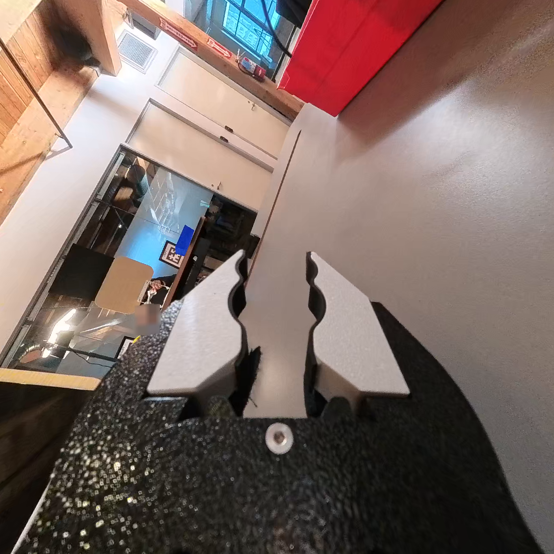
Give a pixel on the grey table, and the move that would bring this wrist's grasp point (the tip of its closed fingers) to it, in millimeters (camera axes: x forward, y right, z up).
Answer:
[419, 209], offset (1, 94, 29)

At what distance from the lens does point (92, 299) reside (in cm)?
140.6

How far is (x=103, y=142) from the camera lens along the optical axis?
135.37 inches

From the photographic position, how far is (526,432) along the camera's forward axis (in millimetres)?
77

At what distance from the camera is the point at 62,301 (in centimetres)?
331.1

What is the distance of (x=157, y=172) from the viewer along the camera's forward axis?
3.76m

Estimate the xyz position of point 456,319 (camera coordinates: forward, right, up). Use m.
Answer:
(0.109, 0.084, -0.020)

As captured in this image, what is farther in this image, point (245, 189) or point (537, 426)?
point (245, 189)

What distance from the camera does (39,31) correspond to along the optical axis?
280.2 cm

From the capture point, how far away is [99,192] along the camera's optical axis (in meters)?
3.42

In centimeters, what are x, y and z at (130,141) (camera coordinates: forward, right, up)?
(361.8, -228.0, 211.4)

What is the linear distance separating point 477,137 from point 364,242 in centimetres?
9.0

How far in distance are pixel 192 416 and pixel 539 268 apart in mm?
134

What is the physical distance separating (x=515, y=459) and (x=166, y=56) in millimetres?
5725

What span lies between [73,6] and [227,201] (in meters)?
2.83

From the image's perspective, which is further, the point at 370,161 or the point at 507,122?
the point at 370,161

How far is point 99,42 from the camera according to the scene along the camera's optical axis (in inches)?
124.46

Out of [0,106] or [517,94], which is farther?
[0,106]
